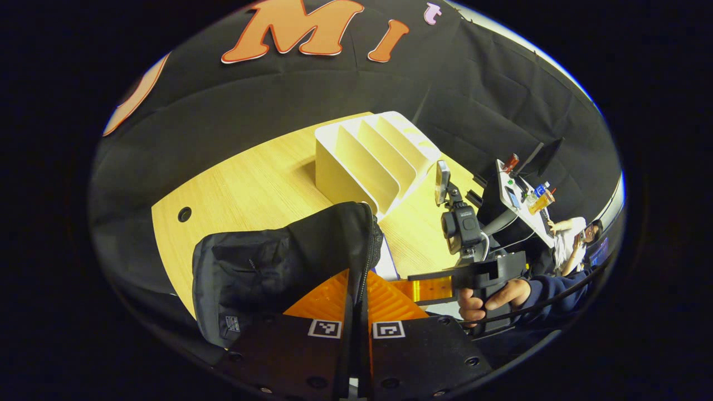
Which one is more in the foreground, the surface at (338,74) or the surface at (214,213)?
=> The surface at (214,213).
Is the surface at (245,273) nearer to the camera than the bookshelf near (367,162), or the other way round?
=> The surface at (245,273).
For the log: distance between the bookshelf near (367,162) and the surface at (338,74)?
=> 17.6 inches.
